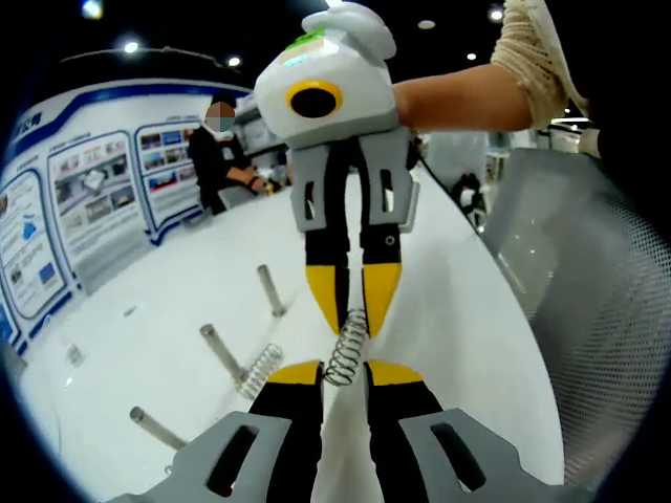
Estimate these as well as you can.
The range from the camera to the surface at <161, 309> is 0.28 m.
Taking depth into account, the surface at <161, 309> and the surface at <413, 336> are 0.37 m apart.
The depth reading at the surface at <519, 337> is 0.13 m.
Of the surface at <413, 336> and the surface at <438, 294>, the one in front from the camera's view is the surface at <413, 336>.
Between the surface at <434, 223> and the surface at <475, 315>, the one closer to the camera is the surface at <475, 315>.
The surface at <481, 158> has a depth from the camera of 1.04 m.
